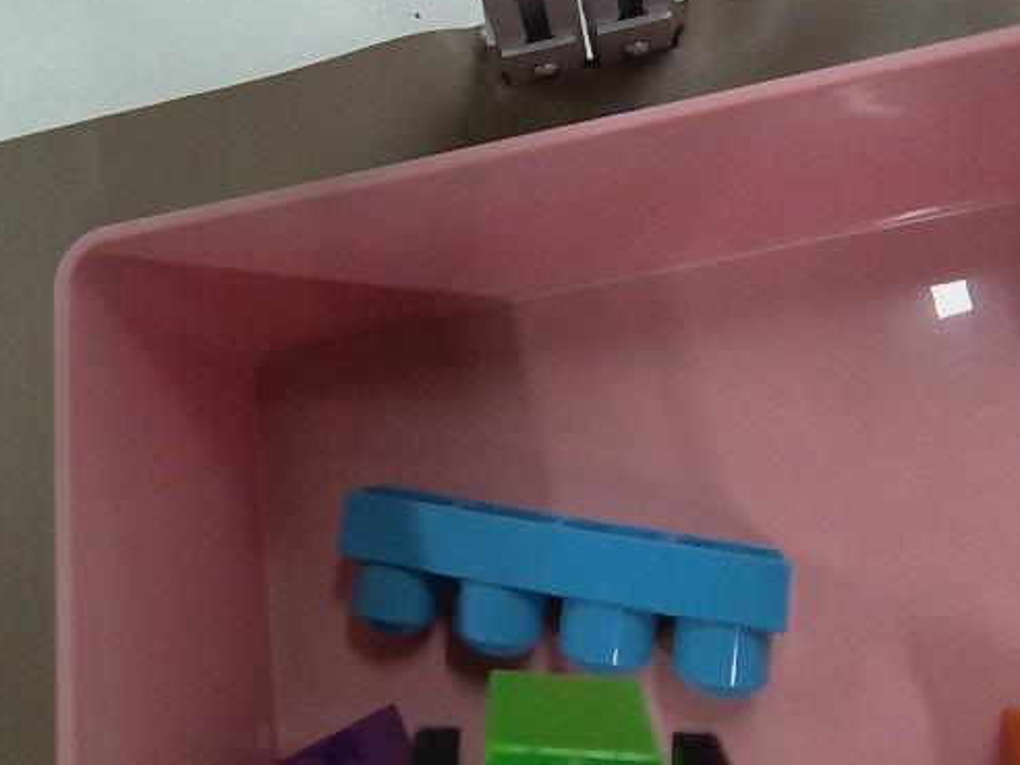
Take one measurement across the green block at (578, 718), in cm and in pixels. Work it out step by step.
True size ≈ 2.6 cm
Endpoints: (488, 718), (647, 718)
Size in the image = 647 - 488 = 159 px
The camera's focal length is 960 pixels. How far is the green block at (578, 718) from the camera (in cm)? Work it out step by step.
Distance = focal length * true size / size in the image = 960 * 2.6 / 159 = 15.7 cm
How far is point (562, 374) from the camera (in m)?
0.320
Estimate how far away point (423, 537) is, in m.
0.279
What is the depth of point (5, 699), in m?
0.323
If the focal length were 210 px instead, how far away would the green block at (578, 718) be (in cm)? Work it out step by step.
Distance = focal length * true size / size in the image = 210 * 2.6 / 159 = 3.4 cm
